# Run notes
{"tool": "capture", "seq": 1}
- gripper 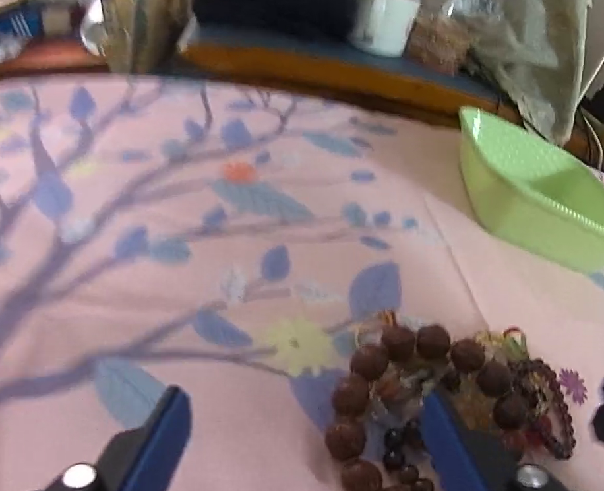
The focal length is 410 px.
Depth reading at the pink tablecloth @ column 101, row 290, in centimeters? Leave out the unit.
17.9
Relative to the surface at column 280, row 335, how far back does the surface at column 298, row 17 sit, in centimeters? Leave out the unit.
22.5
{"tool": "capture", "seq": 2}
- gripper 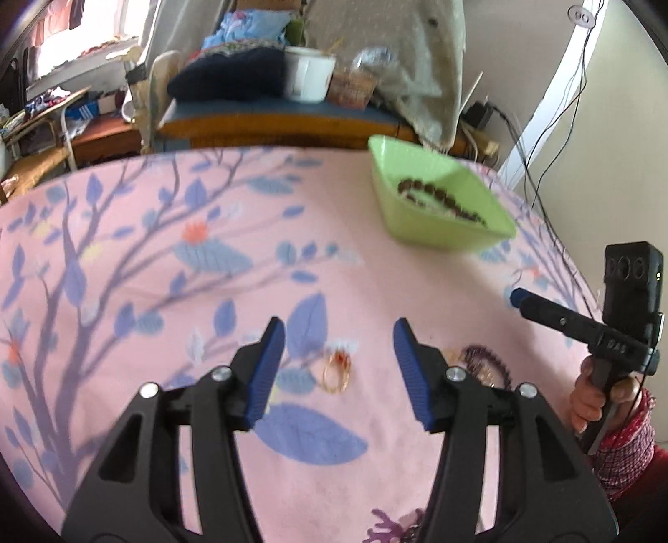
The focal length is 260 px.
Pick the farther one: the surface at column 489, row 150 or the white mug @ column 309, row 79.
surface at column 489, row 150
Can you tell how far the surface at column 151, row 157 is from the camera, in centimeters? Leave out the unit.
23.8
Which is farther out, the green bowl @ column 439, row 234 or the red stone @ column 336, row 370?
green bowl
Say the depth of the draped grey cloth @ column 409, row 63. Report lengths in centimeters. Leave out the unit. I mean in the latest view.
33.2
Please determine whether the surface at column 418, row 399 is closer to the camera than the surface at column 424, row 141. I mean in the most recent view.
yes
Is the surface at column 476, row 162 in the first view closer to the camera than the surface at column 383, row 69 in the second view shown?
yes
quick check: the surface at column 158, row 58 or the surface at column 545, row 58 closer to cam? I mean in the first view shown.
surface at column 545, row 58
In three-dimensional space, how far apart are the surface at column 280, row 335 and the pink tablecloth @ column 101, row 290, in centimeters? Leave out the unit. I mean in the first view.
9.0
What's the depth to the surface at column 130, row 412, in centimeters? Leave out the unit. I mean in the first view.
14.0
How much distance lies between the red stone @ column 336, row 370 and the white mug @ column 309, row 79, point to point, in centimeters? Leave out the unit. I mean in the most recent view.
38.5
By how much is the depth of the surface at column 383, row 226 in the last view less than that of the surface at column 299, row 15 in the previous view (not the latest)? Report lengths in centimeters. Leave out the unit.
14.4
